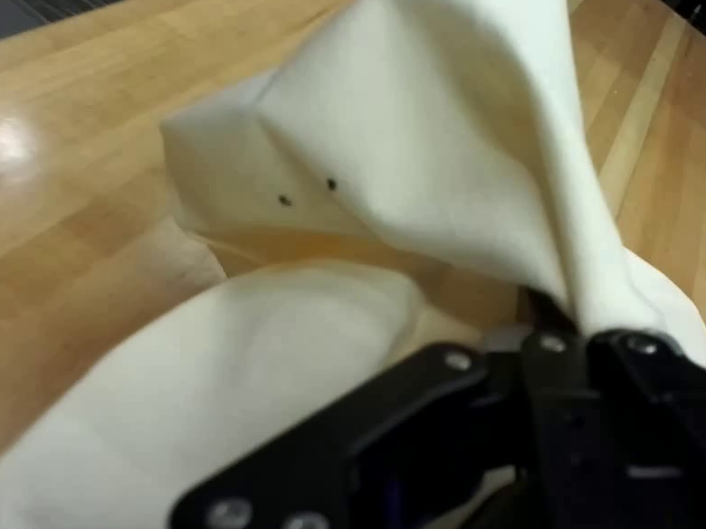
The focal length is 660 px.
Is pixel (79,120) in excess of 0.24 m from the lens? yep
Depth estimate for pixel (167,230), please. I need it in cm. 32.4 cm
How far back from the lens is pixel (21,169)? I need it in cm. 31.5 cm
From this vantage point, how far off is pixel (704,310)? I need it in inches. 18.7 in
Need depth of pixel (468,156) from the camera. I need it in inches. 5.9 in
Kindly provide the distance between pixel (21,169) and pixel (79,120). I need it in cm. 4.3 cm
